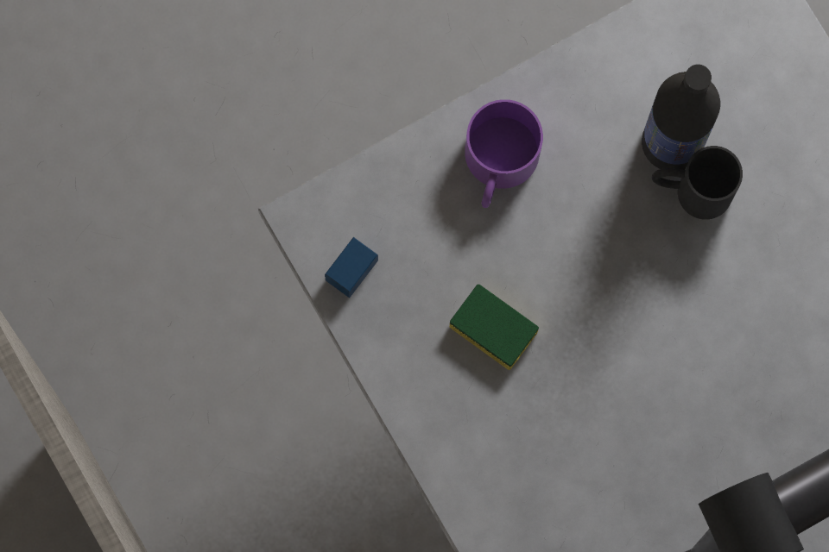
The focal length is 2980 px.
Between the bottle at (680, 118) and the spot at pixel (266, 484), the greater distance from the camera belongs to the spot at pixel (266, 484).
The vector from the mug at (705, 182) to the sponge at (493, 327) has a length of thirty-two centimetres.
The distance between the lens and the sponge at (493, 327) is three hundred fifty-six centimetres.
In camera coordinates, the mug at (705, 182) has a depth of three hundred sixty-three centimetres.
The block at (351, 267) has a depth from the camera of three hundred fifty-seven centimetres.
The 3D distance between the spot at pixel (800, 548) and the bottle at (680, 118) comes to seventy-nine centimetres.
